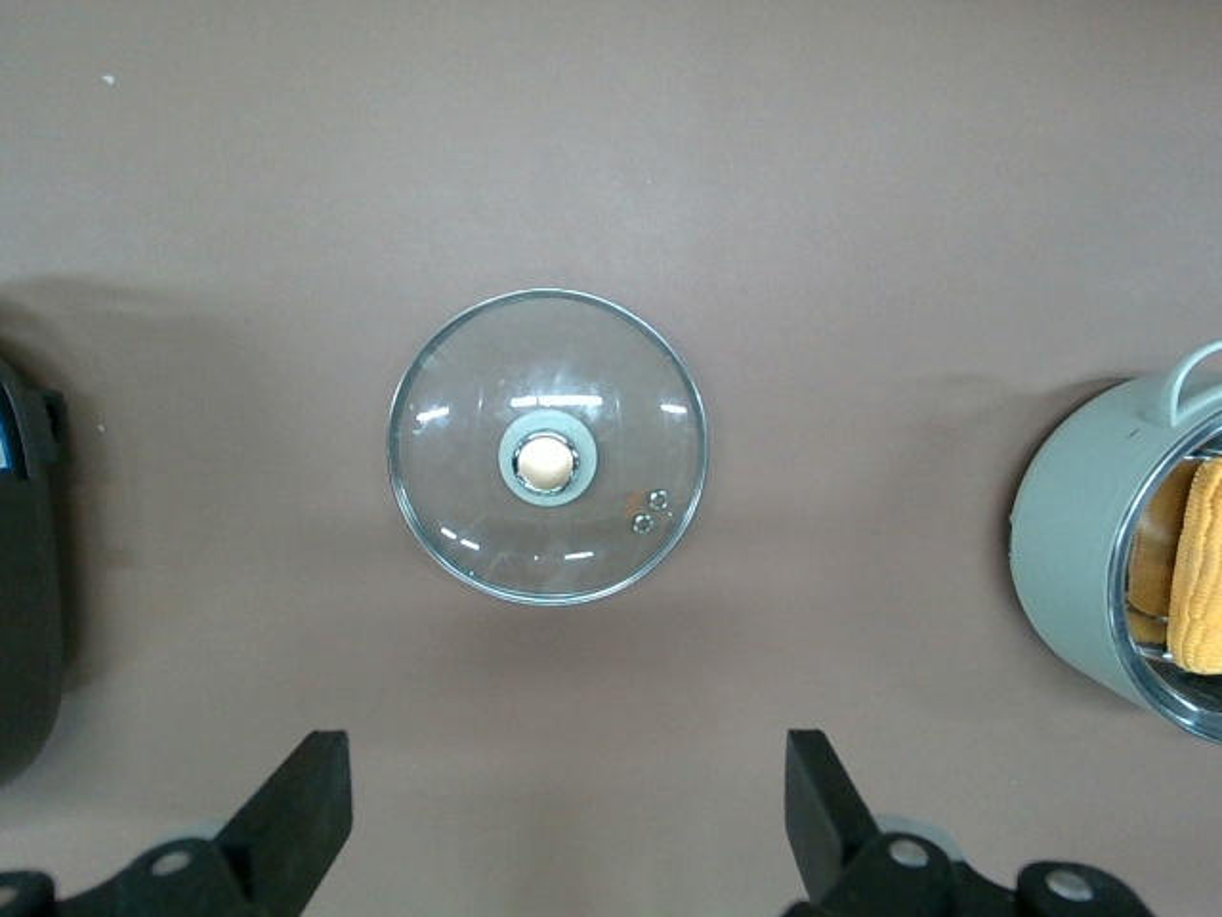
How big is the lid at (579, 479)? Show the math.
True span ≈ 23.8 cm
Endpoints: (435, 335), (659, 559)
Span in pixels = √((659 − 435)² + (559 − 335)²) = 317 px
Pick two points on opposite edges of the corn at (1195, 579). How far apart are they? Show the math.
True span ≈ 13.4 cm
Endpoints: (1195, 472), (1195, 671)
Span in pixels = 671 − 472 = 199 px
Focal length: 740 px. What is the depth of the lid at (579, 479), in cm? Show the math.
Distance from the camera = focal length × true span / span in pixels = 740 × 23.8 / 317 = 55.6 cm
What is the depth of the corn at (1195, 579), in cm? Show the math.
Distance from the camera = focal length × true span / span in pixels = 740 × 13.4 / 199 = 49.8 cm
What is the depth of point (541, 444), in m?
0.516
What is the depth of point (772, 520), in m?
0.576
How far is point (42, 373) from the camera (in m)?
0.542
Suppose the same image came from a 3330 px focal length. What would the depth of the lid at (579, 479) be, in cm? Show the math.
Distance from the camera = focal length × true span / span in pixels = 3330 × 23.8 / 317 = 250.0 cm
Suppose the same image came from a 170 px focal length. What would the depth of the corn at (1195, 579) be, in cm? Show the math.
Distance from the camera = focal length × true span / span in pixels = 170 × 13.4 / 199 = 11.4 cm
